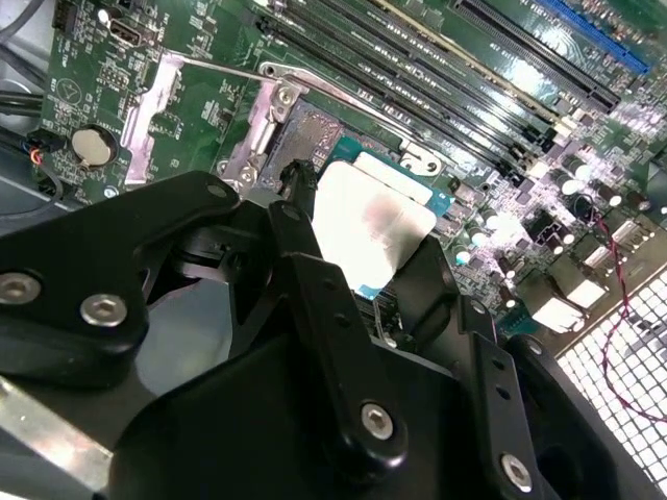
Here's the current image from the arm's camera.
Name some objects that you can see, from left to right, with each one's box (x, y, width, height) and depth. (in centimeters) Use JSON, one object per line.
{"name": "black cable", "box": [0, 165, 64, 58], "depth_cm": 22.3}
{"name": "black cable", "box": [0, 45, 47, 44], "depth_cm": 21.6}
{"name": "green motherboard", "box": [42, 0, 625, 332], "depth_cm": 19.9}
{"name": "red wire", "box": [597, 218, 70, 205], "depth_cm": 18.3}

